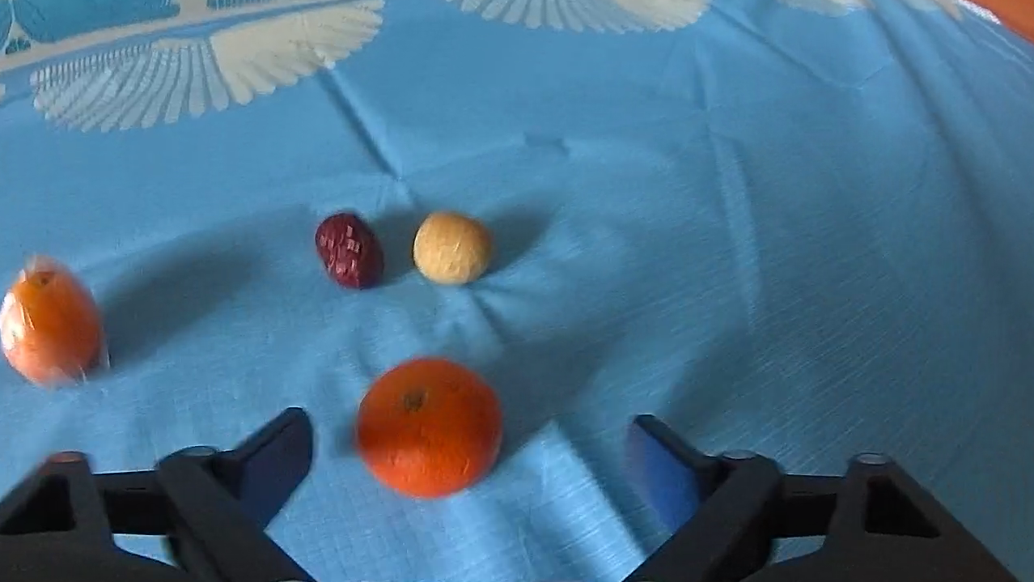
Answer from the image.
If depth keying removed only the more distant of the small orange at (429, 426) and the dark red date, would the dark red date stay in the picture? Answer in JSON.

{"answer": "no"}

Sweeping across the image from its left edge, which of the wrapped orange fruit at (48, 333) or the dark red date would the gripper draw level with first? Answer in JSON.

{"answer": "the wrapped orange fruit"}

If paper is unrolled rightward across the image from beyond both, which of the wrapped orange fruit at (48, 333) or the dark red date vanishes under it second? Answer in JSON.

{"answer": "the dark red date"}

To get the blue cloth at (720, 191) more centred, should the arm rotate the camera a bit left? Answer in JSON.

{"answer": "no"}

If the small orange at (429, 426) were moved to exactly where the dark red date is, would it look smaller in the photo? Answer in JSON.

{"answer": "yes"}

